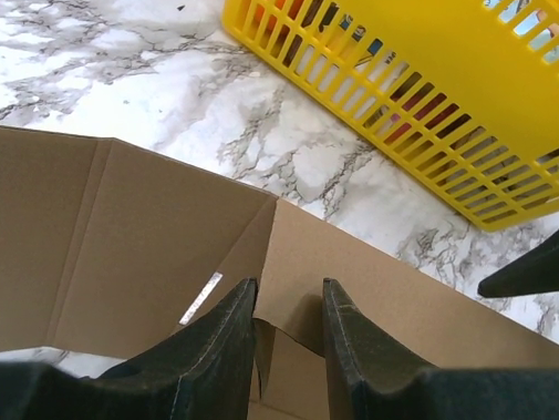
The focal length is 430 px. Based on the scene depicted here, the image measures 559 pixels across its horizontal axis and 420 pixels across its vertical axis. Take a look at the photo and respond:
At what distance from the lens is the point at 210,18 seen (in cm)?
46.2

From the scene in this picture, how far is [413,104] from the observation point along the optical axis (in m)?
0.41

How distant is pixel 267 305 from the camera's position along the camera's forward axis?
0.15 m

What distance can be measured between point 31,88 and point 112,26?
0.10m

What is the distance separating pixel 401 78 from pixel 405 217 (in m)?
0.14

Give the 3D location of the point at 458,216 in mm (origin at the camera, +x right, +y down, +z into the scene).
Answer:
(210, 8, 494)

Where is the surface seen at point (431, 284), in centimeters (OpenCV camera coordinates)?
(6.7, 3.3, 18.6)

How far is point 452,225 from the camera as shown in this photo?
0.48 m

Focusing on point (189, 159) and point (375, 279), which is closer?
point (375, 279)

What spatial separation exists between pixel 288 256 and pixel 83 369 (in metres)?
0.18

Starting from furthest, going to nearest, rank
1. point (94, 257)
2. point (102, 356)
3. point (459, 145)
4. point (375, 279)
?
1. point (459, 145)
2. point (102, 356)
3. point (94, 257)
4. point (375, 279)

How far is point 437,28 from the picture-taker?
0.34 m

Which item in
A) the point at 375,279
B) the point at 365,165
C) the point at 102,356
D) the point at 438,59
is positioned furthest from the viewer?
the point at 365,165

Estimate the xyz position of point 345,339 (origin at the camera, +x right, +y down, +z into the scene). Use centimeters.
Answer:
(1.4, 2.7, 8.9)

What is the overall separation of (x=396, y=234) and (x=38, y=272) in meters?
0.32

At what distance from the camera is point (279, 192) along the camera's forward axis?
0.40m

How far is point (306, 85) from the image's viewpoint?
45.3 centimetres

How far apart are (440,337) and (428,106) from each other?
28.1 centimetres

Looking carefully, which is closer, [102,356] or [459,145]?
[102,356]

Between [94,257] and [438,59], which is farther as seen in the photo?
[438,59]

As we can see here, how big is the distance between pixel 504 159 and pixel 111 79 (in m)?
0.36

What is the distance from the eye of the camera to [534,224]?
1.825ft

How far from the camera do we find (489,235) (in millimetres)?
504
